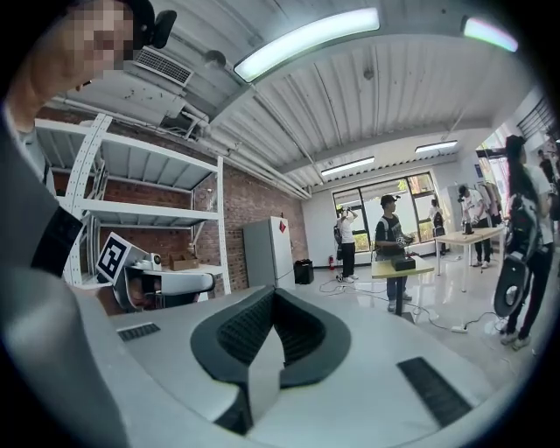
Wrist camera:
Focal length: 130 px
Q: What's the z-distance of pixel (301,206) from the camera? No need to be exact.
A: The depth is 181 inches.
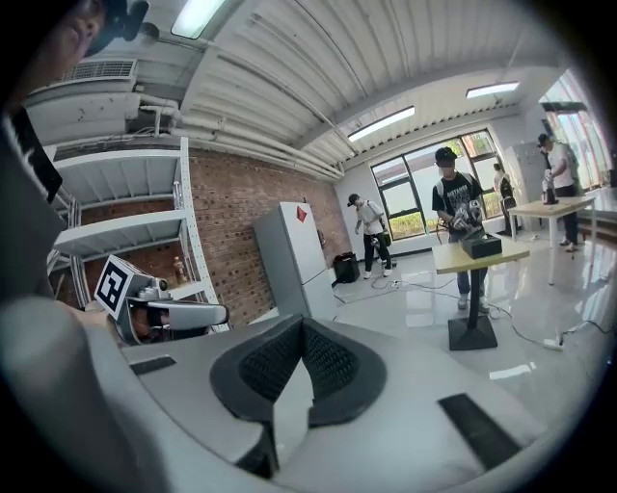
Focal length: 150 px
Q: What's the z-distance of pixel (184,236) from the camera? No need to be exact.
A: The depth is 37 inches.
